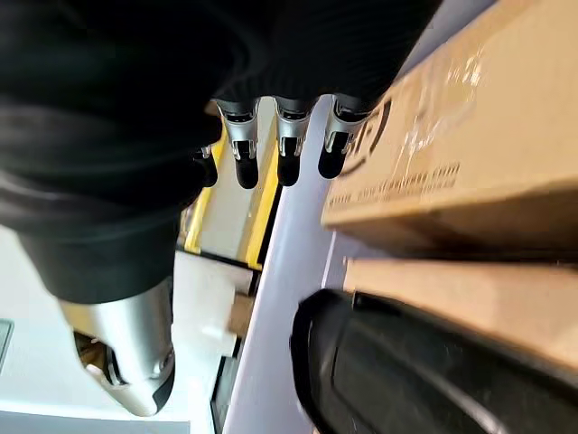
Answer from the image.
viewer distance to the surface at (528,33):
0.14 m
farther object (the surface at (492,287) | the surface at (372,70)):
the surface at (492,287)
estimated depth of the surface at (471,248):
0.21 m
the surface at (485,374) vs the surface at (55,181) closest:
the surface at (55,181)
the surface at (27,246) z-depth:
0.06 m
